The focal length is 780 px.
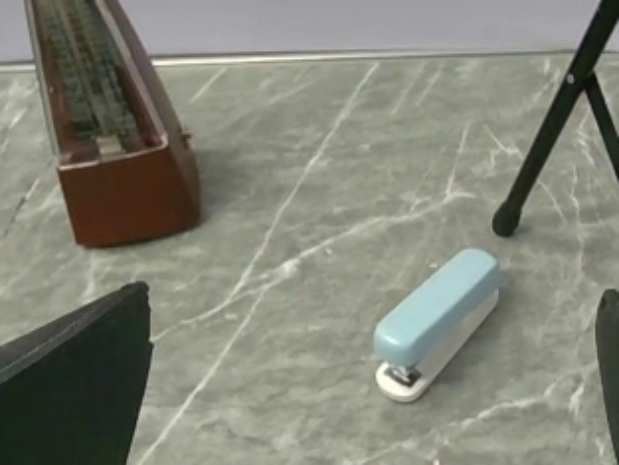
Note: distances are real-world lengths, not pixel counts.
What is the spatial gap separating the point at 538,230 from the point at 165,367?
272 mm

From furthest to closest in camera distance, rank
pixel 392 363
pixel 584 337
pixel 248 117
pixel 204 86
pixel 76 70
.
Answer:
pixel 204 86 > pixel 248 117 > pixel 76 70 > pixel 584 337 > pixel 392 363

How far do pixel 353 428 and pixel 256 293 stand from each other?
13.1 centimetres

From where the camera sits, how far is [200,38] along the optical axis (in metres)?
0.81

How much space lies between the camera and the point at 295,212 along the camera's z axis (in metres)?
0.60

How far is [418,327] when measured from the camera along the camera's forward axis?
438mm

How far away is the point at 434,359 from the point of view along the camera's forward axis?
1.499 ft

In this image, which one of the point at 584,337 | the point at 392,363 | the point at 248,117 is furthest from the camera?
the point at 248,117

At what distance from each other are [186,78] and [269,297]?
31.4 centimetres

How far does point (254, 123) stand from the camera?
694 millimetres

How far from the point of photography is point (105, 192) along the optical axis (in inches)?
22.57

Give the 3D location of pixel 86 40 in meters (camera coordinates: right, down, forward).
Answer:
(-0.146, -0.127, 0.529)

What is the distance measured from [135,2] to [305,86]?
7.93 inches

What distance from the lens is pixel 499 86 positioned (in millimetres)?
684

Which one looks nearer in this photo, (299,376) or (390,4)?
(299,376)

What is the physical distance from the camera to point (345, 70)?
0.74m

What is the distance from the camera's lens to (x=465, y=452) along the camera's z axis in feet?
1.41

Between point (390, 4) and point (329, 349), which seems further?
point (390, 4)

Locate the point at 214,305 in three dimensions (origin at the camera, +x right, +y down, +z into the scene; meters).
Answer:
(-0.063, 0.049, 0.542)

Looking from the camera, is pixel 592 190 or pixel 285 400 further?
pixel 592 190

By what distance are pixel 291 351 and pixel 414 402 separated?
0.09m

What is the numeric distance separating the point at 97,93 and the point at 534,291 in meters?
0.33

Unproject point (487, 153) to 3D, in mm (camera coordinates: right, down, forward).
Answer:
(144, -64, 616)
